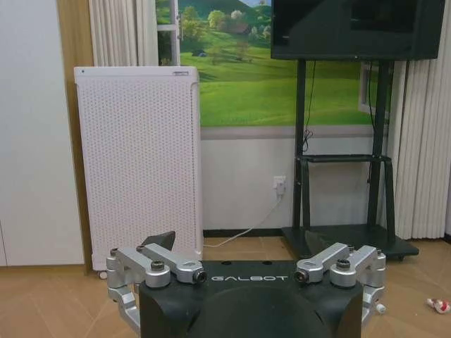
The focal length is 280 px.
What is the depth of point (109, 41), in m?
1.58
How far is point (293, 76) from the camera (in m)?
1.79
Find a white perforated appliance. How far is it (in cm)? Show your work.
Position in the image: (137, 162)
Opposite edges: (85, 169), (200, 158)
Apparent size = sqrt((200 - 85)^2 + (169 - 158)^2) = 116 px
Real size ≈ 55.7 cm
Distance = focal length * real size / apparent size = 280 * 55.7 / 116 = 134.4 cm
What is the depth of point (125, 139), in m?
1.32
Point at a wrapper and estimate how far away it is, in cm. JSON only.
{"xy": [440, 305], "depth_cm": 122.5}
